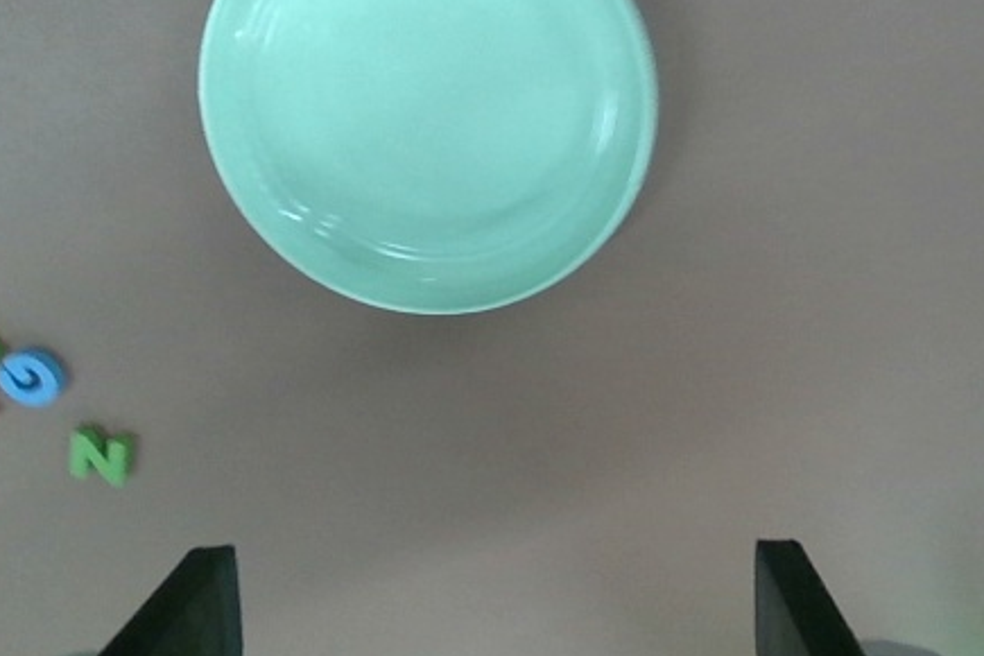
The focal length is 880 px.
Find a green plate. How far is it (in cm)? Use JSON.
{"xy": [430, 89], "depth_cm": 40.1}
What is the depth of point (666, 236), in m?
0.431
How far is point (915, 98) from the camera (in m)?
0.399
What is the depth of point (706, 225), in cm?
42.7
